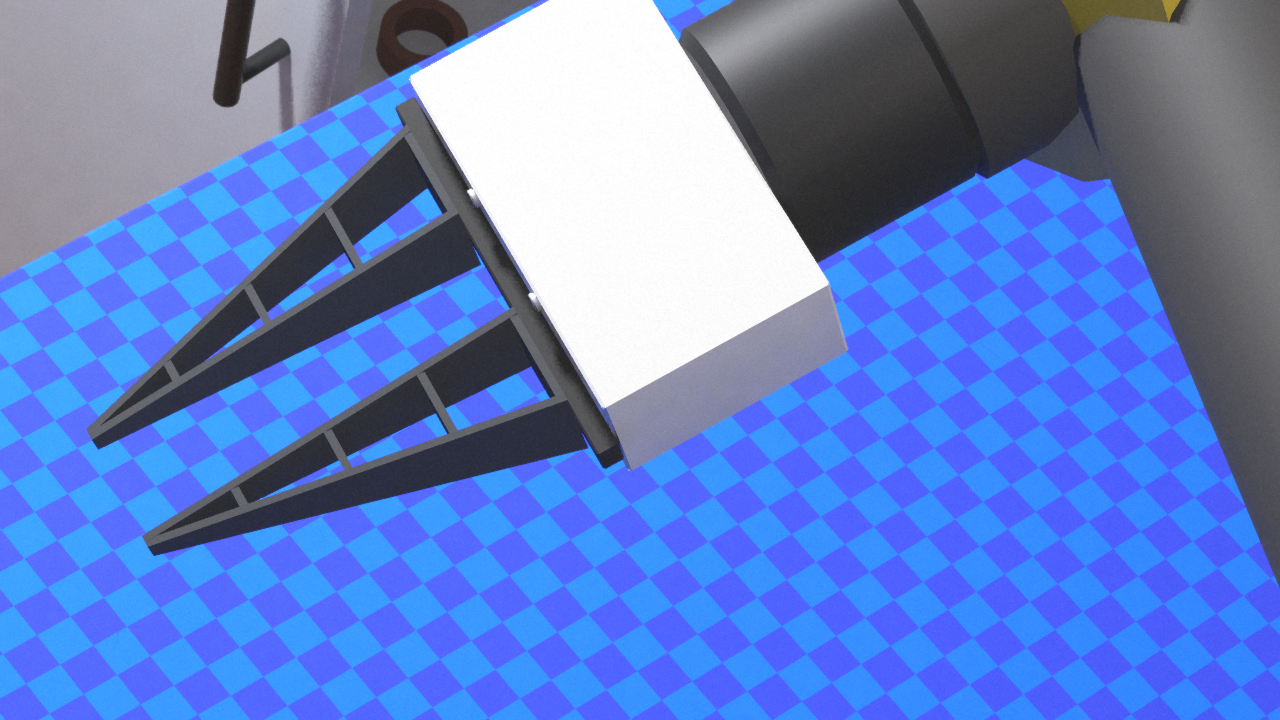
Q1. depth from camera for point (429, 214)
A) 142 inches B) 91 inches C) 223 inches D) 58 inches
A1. D) 58 inches

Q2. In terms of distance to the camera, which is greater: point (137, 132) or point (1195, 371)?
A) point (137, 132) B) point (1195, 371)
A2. A) point (137, 132)

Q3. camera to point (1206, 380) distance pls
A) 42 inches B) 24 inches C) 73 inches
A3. A) 42 inches

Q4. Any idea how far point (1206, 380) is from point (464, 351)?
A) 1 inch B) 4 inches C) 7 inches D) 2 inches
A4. C) 7 inches

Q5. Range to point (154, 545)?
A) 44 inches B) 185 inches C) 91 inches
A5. A) 44 inches

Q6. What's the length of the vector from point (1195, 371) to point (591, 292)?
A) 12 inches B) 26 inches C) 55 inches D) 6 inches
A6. D) 6 inches

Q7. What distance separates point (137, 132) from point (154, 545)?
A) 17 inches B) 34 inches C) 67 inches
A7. B) 34 inches

